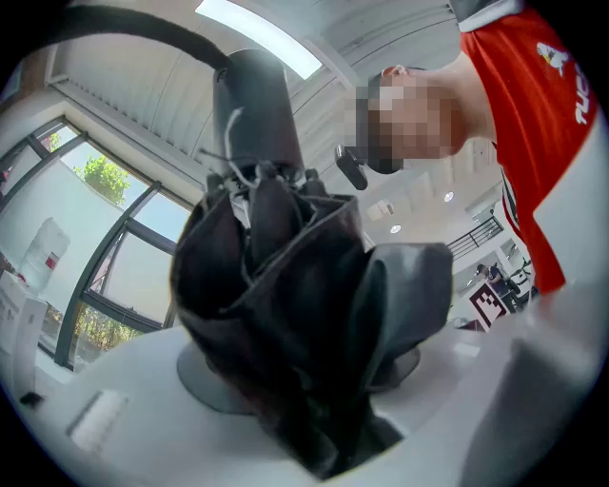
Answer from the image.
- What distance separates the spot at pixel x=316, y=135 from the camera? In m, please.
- Estimated at 1.44 m.
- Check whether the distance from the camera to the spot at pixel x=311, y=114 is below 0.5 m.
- No.
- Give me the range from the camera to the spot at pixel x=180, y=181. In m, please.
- Its depth is about 1.34 m.
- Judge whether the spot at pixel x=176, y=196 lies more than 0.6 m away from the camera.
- Yes.
